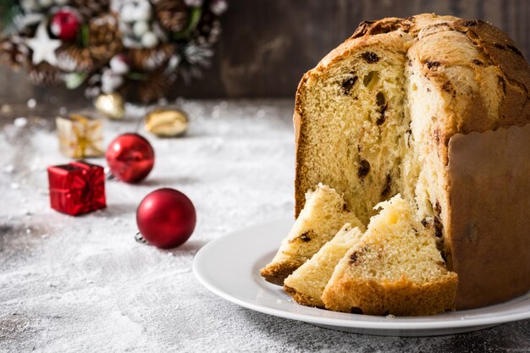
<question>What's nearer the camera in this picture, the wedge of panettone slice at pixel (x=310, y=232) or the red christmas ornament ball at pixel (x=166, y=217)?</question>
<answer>The wedge of panettone slice is nearer.</answer>
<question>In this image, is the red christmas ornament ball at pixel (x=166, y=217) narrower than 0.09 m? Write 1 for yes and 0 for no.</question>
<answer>1</answer>
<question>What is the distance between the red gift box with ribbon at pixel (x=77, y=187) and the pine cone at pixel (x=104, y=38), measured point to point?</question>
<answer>Approximately 0.476 m.</answer>
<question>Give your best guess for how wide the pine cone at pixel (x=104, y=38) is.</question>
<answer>I'd put it at 0.036 m.</answer>
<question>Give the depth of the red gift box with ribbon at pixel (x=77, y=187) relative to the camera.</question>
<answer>0.864 m or so.</answer>
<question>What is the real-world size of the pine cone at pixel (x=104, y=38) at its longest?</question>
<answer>0.054 m or so.</answer>
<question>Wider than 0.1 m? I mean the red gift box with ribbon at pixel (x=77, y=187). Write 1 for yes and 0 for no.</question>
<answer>0</answer>
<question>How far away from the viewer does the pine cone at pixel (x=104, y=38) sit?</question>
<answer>1.309 m, roughly.</answer>
